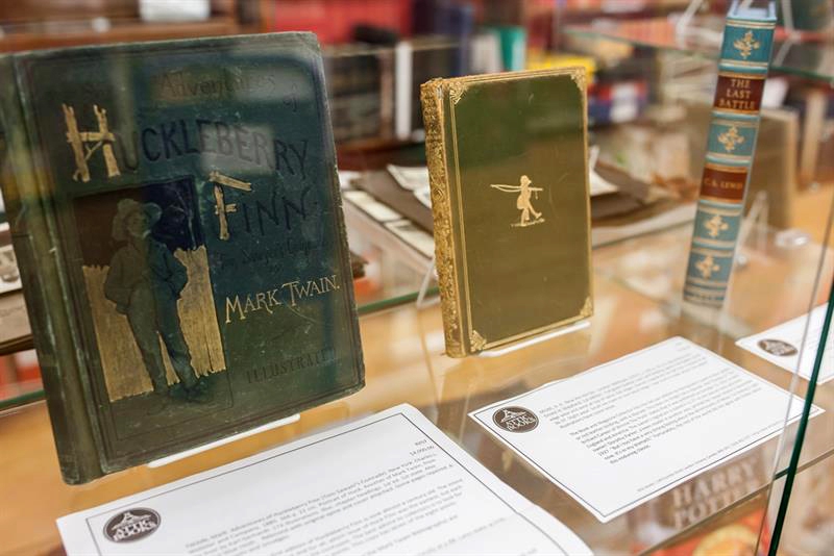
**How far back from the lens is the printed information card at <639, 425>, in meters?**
Around 0.739 m.

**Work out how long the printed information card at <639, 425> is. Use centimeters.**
Around 20.8 cm.

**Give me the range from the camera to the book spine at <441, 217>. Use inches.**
Around 29.7 in.

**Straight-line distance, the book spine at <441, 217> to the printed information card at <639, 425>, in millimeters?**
Around 186 mm.

